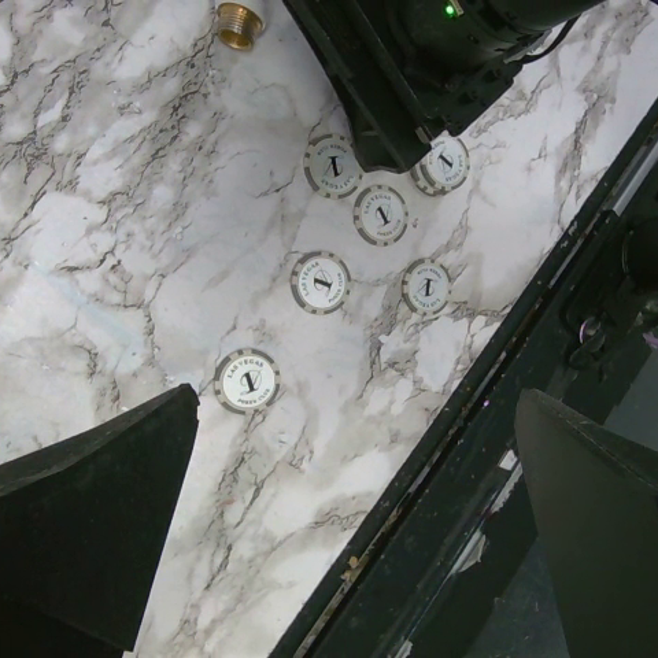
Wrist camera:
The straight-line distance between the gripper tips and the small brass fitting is 24 cm.
